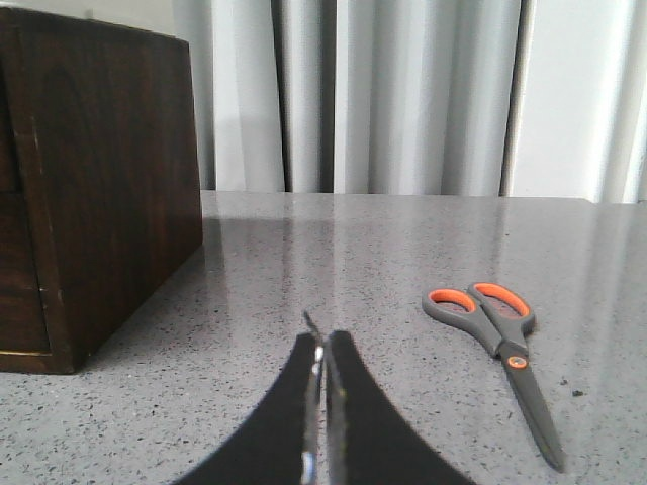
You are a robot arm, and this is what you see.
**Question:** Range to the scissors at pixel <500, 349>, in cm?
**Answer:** 32.4 cm

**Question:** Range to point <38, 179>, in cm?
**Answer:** 26.4 cm

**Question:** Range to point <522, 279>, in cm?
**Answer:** 45.3 cm

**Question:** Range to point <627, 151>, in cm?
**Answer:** 69.4 cm

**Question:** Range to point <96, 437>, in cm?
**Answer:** 25.4 cm

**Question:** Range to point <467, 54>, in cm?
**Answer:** 70.8 cm

